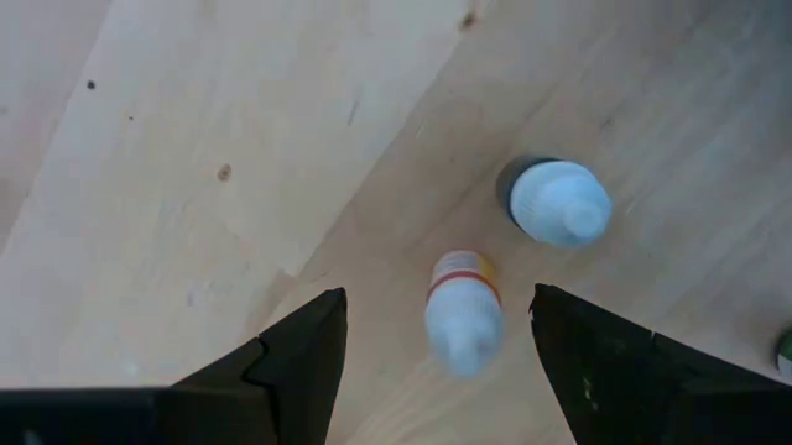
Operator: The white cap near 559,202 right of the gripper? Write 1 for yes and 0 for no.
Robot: 1
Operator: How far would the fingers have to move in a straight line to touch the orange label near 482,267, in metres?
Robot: About 0.015m.
